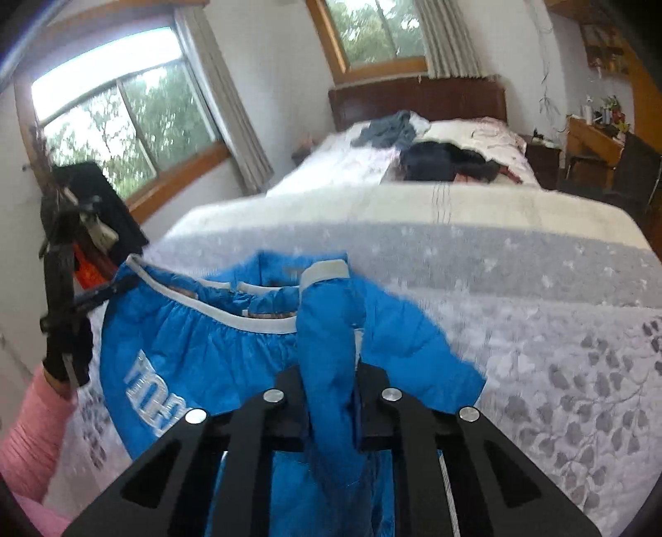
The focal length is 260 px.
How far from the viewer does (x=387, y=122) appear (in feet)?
6.031

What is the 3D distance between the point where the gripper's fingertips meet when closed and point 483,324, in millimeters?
200

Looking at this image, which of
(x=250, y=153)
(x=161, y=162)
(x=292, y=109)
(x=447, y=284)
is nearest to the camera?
(x=447, y=284)

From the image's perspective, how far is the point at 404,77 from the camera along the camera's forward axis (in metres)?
1.743

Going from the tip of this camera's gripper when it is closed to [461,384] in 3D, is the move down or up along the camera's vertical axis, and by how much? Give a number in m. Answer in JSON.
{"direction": "down", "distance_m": 0.045}

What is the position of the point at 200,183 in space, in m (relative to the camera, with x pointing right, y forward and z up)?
(-1.002, 1.680, 0.763)

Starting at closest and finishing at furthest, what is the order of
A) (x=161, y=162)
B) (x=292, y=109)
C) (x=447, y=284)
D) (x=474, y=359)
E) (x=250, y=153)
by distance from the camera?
(x=474, y=359) → (x=447, y=284) → (x=161, y=162) → (x=250, y=153) → (x=292, y=109)

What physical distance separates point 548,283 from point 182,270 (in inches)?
27.62

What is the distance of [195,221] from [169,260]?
0.756 feet

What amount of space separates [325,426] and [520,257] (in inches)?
13.66

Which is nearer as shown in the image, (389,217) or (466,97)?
(389,217)

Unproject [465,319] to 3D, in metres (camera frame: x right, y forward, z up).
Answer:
(0.150, 0.253, -0.041)

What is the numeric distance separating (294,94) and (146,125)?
1.716 metres

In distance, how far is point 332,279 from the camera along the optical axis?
10.7 cm

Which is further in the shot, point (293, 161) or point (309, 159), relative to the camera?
point (293, 161)

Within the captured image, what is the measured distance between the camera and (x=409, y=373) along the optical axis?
19.7 centimetres

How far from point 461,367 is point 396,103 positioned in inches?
101.86

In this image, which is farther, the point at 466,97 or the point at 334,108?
the point at 334,108

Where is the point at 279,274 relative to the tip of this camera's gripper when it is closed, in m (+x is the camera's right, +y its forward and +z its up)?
(-0.079, 0.255, 0.048)

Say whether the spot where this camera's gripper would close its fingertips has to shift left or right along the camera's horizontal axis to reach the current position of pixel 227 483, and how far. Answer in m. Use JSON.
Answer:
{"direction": "left", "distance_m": 0.025}

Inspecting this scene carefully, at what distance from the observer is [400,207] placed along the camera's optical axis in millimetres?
453

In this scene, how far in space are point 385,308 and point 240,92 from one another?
2340 mm

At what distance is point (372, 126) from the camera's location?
1888 mm

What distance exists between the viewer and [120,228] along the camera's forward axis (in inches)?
37.53

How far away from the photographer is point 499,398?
18.0 cm

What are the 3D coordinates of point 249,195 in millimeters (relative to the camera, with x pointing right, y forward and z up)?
(-707, 2056, 762)

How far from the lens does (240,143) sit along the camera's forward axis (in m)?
1.766
